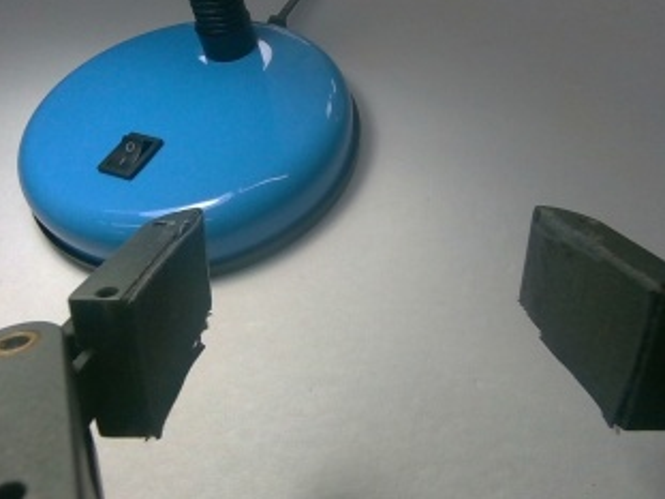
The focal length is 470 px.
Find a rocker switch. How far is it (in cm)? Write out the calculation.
Location: (131, 155)
Edges: (113, 174), (147, 136)
Size in the image = sqrt((147 - 113)^2 + (174 - 136)^2) = 51 px
Actual size: about 2.0 cm
Depth = focal length * actual size / size in the image = 470 * 2.0 / 51 = 18.4 cm
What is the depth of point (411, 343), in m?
0.15
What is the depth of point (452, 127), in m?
0.20
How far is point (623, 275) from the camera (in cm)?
7.3
